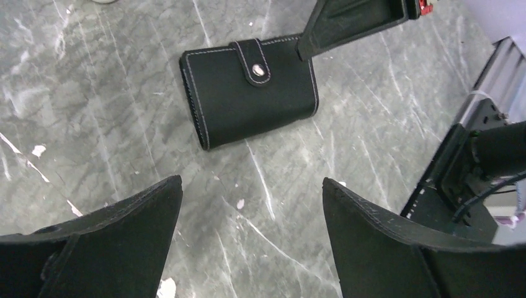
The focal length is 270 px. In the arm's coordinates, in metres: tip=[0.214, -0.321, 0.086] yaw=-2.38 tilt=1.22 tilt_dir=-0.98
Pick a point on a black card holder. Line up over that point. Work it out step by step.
Black card holder: pixel (249, 80)
Spot straight below the gripper: (217, 196)
Gap right in the picture ≈ 0.011 m
Gap up in the picture ≈ 0.089 m
Picture right, in the arm's axes = (cos(yaw), sin(yaw)) = (cos(-2.38), sin(-2.38)) = (-0.724, -0.690)
Picture up, in the arm's axes = (-sin(yaw), cos(yaw)) = (0.690, -0.724)
Move = gap right × picture right + gap up × picture up = 0.011 × (-0.724, -0.690) + 0.089 × (0.690, -0.724) = (0.053, -0.072) m
Goal = tip + move = (0.214, -0.321) + (0.053, -0.072) = (0.267, -0.393) m
Distance to move = √(0.053² + (-0.072)²) = 0.089 m
Lined up already (within 0.02 m)? 0.089 ≥ 0.02, so no
